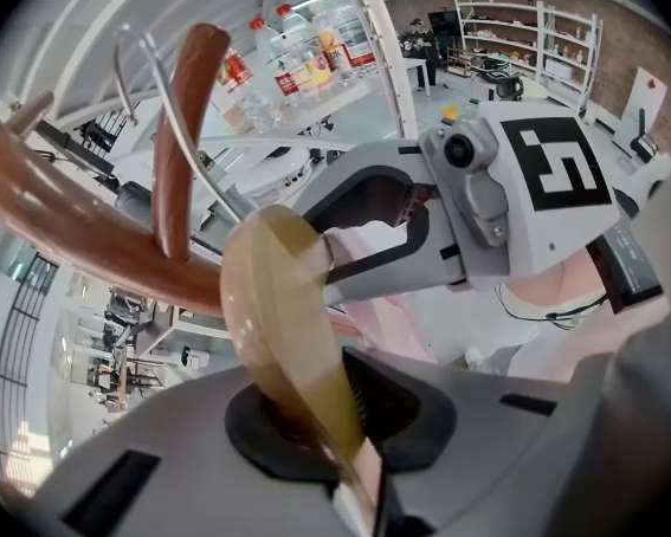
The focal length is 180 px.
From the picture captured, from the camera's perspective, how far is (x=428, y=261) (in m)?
0.094

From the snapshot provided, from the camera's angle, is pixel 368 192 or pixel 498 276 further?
pixel 368 192

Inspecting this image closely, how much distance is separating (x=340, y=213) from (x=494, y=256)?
0.332 ft

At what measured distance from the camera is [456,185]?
0.082m

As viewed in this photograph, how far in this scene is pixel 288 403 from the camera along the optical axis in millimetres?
63

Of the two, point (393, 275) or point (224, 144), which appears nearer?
point (393, 275)

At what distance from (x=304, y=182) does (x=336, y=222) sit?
1.016 m

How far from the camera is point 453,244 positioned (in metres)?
0.091

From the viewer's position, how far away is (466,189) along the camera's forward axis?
7.7 centimetres

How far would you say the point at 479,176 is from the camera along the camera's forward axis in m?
0.072

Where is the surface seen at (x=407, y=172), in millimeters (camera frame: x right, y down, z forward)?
(45, -61, 99)

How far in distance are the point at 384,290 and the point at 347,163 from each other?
0.284ft

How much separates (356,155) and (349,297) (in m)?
0.095

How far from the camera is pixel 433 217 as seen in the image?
0.095 m

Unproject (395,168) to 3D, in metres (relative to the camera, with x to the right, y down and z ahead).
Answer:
(0.038, -0.064, 0.101)

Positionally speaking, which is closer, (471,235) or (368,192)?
(471,235)

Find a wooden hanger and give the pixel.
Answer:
[289,331]

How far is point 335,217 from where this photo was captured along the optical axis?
0.125 meters
